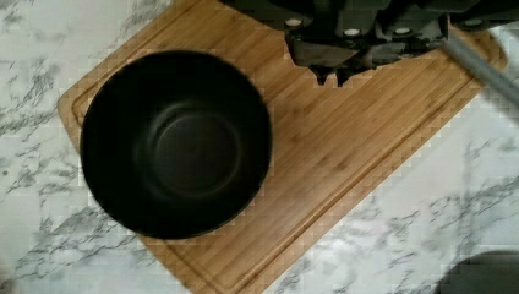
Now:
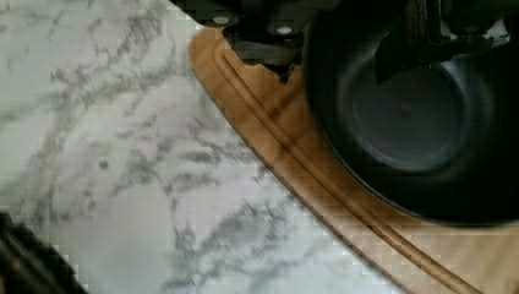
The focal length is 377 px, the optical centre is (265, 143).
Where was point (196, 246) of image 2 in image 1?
[52, 230]
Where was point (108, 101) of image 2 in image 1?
[13, 131]
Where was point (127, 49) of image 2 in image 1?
[30, 97]
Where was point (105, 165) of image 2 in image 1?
[6, 174]
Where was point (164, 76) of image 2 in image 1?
[49, 117]
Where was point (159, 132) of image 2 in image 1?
[41, 155]
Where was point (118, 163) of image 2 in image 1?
[13, 173]
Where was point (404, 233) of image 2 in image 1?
hidden
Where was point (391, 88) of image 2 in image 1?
[185, 136]
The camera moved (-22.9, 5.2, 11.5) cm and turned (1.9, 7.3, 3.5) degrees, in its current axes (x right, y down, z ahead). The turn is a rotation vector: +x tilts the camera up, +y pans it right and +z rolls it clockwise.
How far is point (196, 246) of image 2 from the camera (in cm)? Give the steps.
Match in image 1: (52, 230)
Lens distortion: small
With the camera's turn undone = (52, 230) rotated by (-1.9, -7.3, -3.5) degrees = (-12, 267)
Disparity in x = -12 - 196 = -208 px
Pixels from centre = -12 - 265 = -277 px
Depth = (focal length × move right - pixels from centre × move ahead) / disparity = (377 × (-22.9) - (-277) × 11.5) / (-208) = (-8633.3 - (-3185.5)) / (-208) = -5447.8 / (-208) = 26.2 cm
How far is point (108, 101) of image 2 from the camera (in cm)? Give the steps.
Match in image 1: (13, 131)
Lens distortion: small
With the camera's turn undone = (13, 131) rotated by (-1.9, -7.3, -3.5) degrees = (-63, 161)
Disparity in x = -63 - 108 = -171 px
Pixels from centre = -63 - 265 = -328 px
Depth = (focal length × move right - pixels from centre × move ahead) / disparity = (377 × (-22.9) - (-328) × 11.5) / (-171) = (-8633.3 - (-3772)) / (-171) = -4861.3 / (-171) = 28.4 cm
